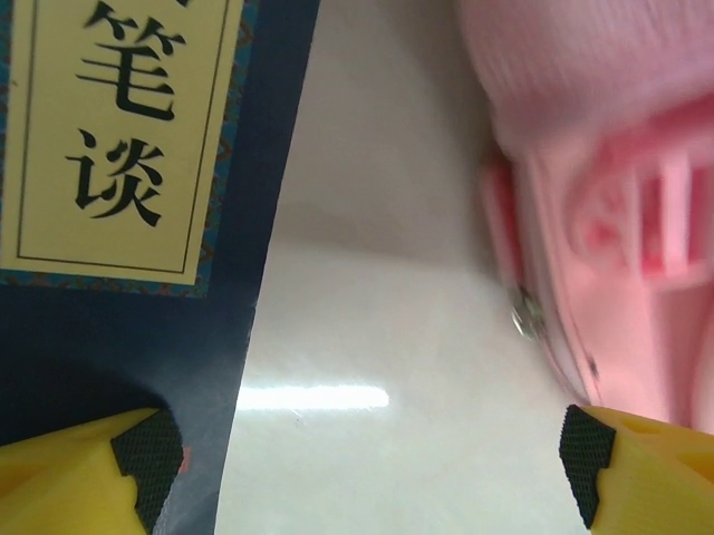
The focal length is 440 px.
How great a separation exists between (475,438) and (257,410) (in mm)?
79

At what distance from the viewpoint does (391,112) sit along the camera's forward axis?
9.8 centimetres

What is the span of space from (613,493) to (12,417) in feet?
0.36

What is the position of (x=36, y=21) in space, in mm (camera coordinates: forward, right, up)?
(64, -48, 36)

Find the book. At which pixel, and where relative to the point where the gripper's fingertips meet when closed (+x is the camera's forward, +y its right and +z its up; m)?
(112, 168), offset (-0.020, -0.043, 0.051)

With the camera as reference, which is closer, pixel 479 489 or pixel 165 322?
pixel 165 322

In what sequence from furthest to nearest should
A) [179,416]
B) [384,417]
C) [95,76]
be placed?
[384,417] → [179,416] → [95,76]

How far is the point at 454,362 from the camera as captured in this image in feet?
0.43

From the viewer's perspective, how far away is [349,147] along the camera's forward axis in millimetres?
96

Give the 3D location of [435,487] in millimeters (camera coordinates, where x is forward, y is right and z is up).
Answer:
(145, 26, -74)

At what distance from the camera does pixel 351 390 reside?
0.12m

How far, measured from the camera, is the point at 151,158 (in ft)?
0.25

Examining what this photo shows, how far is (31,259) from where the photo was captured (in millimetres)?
74

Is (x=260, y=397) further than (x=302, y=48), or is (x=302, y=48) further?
(x=260, y=397)

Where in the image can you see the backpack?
(625, 223)

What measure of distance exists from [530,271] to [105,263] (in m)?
0.10

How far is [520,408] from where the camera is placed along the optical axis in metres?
0.15

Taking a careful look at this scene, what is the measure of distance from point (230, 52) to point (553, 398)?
5.98 inches

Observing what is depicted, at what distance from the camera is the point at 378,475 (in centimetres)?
13.2
